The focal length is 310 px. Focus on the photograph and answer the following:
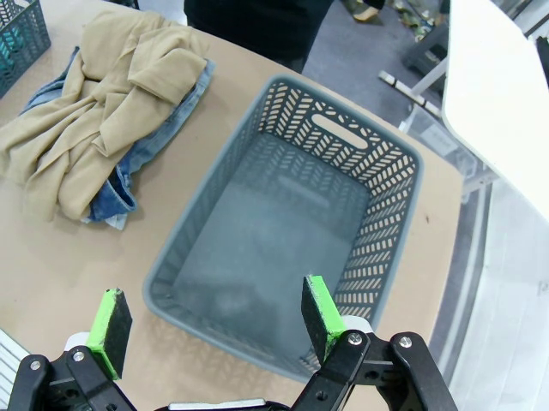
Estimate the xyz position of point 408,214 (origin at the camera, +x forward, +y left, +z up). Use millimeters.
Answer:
(338, -156, -3)

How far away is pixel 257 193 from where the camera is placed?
43.3 centimetres

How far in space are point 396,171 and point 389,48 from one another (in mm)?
1991

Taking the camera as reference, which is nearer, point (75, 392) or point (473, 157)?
point (75, 392)

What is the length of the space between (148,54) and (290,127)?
0.713ft

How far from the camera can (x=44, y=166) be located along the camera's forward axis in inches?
10.46

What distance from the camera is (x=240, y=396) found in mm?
357

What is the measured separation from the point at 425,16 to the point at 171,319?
9.675ft

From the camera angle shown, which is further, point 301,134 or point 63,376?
point 301,134

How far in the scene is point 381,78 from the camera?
69.88 inches

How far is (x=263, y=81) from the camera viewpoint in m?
0.495

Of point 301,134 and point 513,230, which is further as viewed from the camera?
point 513,230

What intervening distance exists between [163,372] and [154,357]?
0.91 inches

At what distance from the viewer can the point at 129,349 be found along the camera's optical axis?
34.2 cm

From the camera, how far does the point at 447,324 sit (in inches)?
56.09

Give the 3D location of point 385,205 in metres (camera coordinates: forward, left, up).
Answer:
(0.406, -0.152, 0.009)

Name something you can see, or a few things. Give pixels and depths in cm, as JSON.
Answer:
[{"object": "white side table", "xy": [506, 95], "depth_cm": 72.9}]

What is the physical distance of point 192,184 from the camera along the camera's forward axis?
420mm
